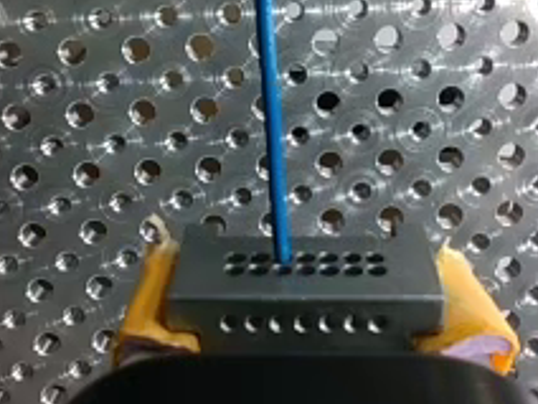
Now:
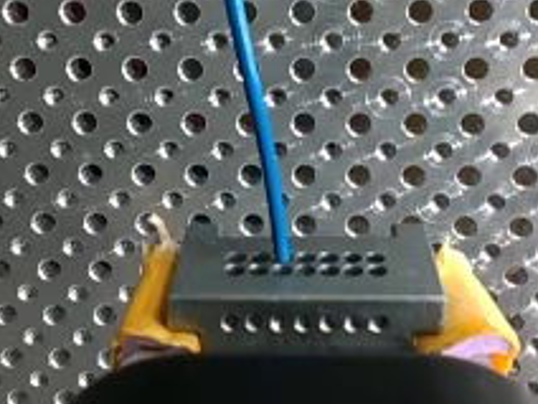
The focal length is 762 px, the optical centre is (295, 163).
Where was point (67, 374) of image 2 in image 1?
out of view
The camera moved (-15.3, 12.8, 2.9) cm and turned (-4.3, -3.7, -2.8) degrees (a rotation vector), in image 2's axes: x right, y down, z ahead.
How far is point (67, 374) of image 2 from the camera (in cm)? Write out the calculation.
Same point in image 1: out of view, so can't triangulate
Depth by eye ≈ 31.6 cm
